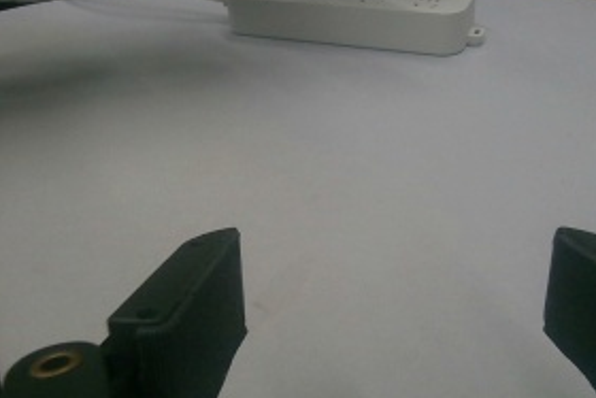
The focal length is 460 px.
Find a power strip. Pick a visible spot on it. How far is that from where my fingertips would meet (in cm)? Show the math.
Where the fingertips would meet: pixel (382, 254), depth ≈ 11.2 cm
Power strip: pixel (392, 15), depth ≈ 33.8 cm
Ahead = object depth − fingertip depth = 33.8 − 11.2 = 22.6 cm
Right of the fingertips ≈ 2.5 cm
Down from the fingertips ≈ -16.1 cm
Straight-line distance = √(ahead² + right² + down²) = √(22.6² + 2.5² + (-16.1)²) = 27.9 cm
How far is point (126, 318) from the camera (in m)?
0.067
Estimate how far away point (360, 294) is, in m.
0.184
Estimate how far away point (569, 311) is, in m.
0.095
